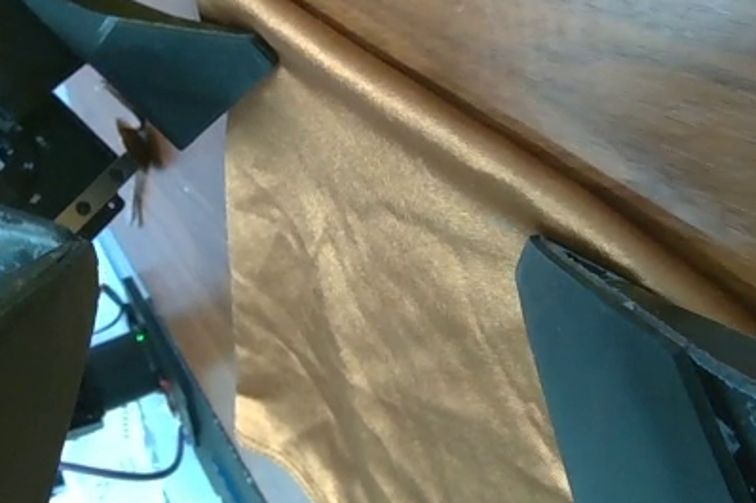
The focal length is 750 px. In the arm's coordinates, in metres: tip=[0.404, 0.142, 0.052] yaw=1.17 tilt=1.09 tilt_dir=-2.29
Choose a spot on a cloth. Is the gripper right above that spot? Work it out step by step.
Cloth: pixel (382, 209)
Where the gripper would land: (473, 194)
Offset right in the image: about -0.035 m
Offset up in the image: about -0.029 m
Image right, in the arm's axes = (cos(yaw), sin(yaw)) = (cos(1.17), sin(1.17)) = (0.390, 0.921)
Image up, in the arm's axes = (-sin(yaw), cos(yaw)) = (-0.921, 0.390)
Move = offset right * image right + offset up * image up = -0.035 * (0.390, 0.921) + (-0.029) * (-0.921, 0.390) = (0.013, -0.044) m
Target = tip + move = (0.404, 0.142) + (0.013, -0.044) = (0.417, 0.098) m
Distance to move = sqrt(0.013^2 + (-0.044)^2) = 0.046 m
Lined up (within 0.02 m)? 0.046 >= 0.02, so no
